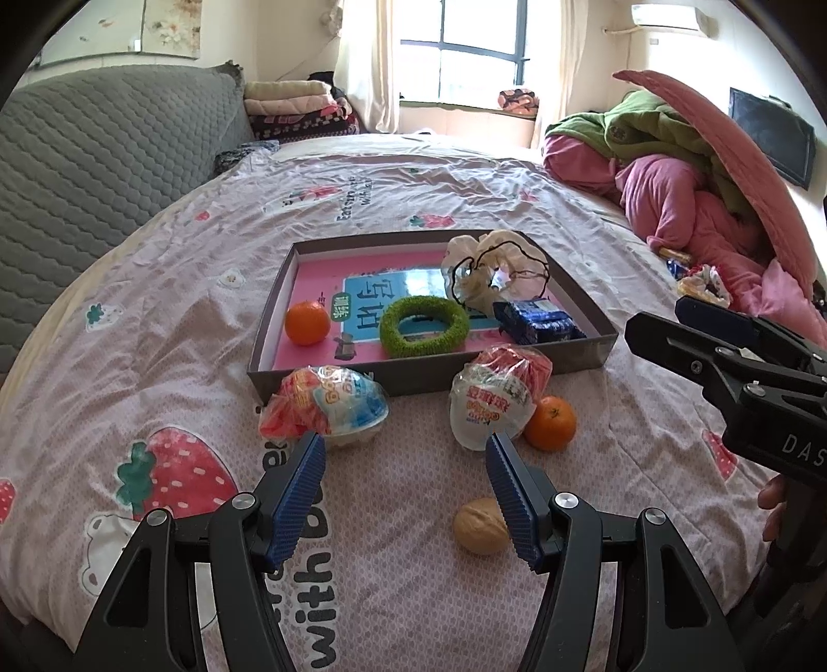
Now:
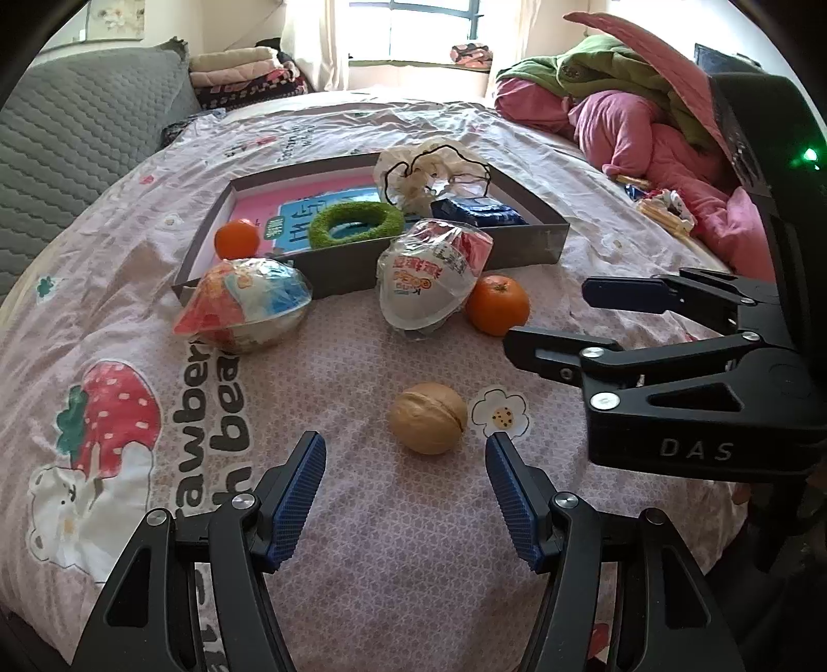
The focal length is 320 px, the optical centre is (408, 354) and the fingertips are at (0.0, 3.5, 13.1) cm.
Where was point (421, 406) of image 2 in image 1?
[481, 521]
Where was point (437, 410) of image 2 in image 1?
[494, 525]
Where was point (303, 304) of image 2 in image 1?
[382, 418]
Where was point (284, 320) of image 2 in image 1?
[366, 433]
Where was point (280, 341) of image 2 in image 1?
[357, 444]
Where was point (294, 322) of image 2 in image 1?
[374, 434]
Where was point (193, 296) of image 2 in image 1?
[279, 401]
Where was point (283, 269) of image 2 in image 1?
[365, 383]
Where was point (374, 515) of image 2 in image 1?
[435, 599]
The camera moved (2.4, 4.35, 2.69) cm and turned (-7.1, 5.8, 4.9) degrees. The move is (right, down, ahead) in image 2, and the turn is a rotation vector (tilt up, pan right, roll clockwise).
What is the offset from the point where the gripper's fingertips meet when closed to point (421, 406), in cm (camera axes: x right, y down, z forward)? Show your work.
Same point in image 1: (481, 521)
Lens distortion: too large to triangulate
Depth: about 13.3 cm
Right of the camera = (x - centre x) * depth / focal length = (421 - 408) * 13.3 / 320 = 0.5 cm
Down from the camera = (y - centre y) * depth / focal length = (406 - 354) * 13.3 / 320 = 2.2 cm
Offset = (right, down, depth) - fingertips = (0.5, 2.2, 13.3) - (0.0, 3.5, 13.1) = (0.5, -1.3, 0.2) cm
Would the fingertips close on that exact spot? maybe
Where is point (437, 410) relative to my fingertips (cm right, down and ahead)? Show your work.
Same point in image 1: (494, 525)
Lens distortion: too large to triangulate
Depth: about 13.1 cm
Right of the camera = (x - centre x) * depth / focal length = (437 - 408) * 13.1 / 320 = 1.2 cm
Down from the camera = (y - centre y) * depth / focal length = (410 - 354) * 13.1 / 320 = 2.3 cm
Offset = (right, down, depth) - fingertips = (1.2, 2.3, 13.1) - (0.0, 3.5, 13.1) = (1.2, -1.2, 0.0) cm
Would the fingertips close on that exact spot? maybe
